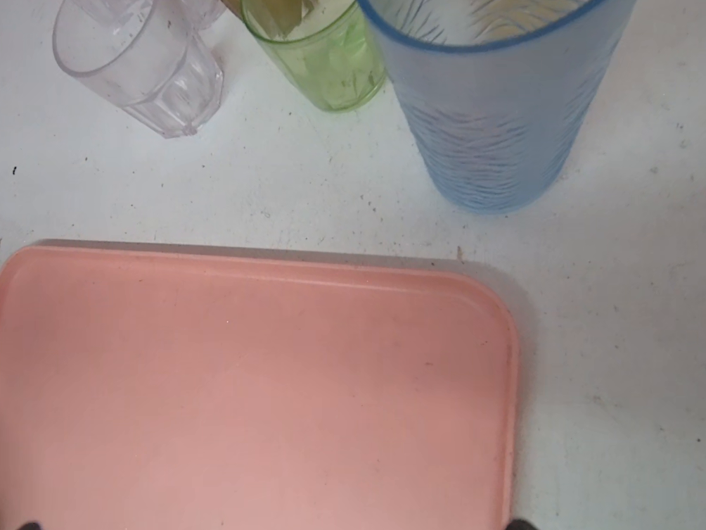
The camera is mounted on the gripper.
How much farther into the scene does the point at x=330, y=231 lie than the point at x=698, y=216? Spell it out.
Four centimetres.
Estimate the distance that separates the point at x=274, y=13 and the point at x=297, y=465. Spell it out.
Twenty-four centimetres.
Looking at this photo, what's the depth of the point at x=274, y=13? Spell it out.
Twenty-seven centimetres.
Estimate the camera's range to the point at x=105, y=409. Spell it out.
Twenty-nine centimetres.
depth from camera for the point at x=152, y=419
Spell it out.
Twenty-eight centimetres.
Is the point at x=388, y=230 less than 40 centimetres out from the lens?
Yes.
